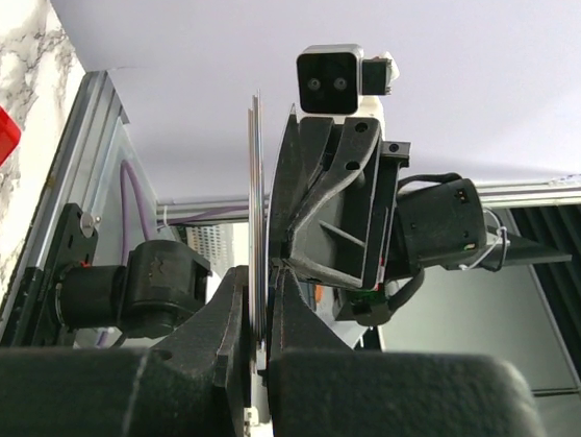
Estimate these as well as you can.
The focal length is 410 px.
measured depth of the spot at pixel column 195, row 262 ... 41 cm
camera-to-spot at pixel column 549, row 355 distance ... 257 cm
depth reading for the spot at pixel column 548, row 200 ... 81 cm
